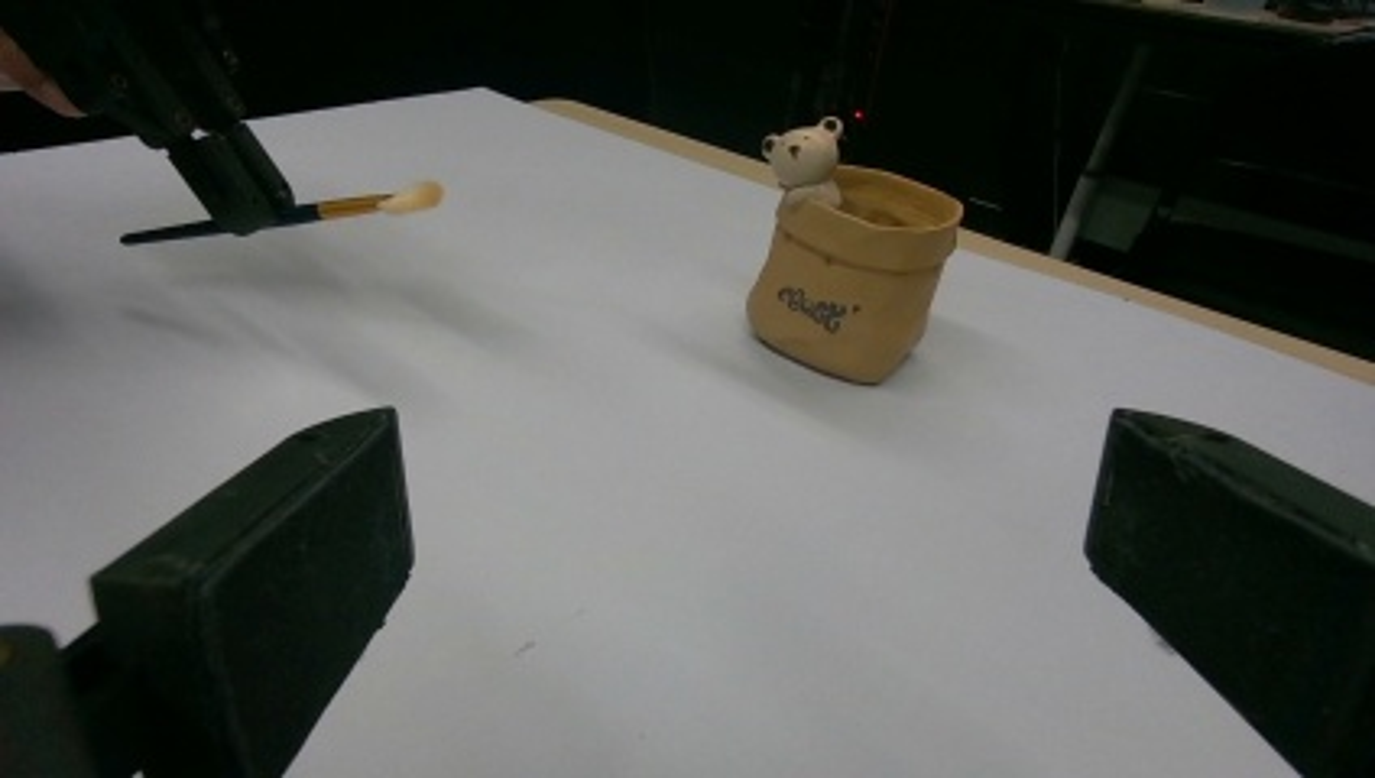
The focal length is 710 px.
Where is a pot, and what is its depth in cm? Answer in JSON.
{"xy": [851, 277], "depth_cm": 29.3}
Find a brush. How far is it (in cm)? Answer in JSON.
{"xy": [364, 205], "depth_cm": 28.6}
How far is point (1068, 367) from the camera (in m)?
0.349
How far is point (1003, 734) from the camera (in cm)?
19.0
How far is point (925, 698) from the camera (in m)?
0.198
